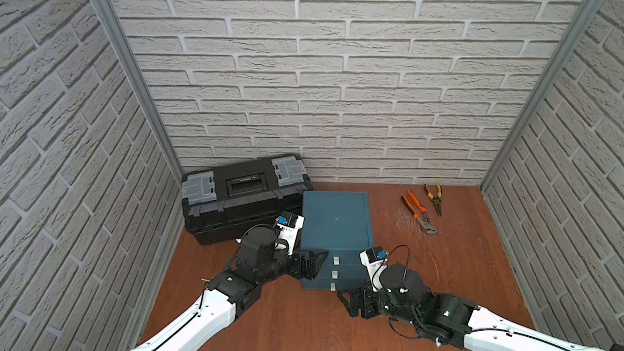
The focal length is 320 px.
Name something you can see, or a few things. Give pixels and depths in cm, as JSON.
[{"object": "black plastic toolbox", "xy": [227, 204], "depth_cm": 94.2}, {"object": "orange handled pliers", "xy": [420, 212], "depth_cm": 114.9}, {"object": "yellow handled pliers", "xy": [436, 198], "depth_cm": 118.6}]
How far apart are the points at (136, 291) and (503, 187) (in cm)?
130.3
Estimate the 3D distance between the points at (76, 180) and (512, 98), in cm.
122.5
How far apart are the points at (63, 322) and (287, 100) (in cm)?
81.3
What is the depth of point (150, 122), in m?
1.020
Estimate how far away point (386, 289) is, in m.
0.571
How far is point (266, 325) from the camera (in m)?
0.891
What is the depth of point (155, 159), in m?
1.068
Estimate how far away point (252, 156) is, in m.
1.167
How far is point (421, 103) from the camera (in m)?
1.007
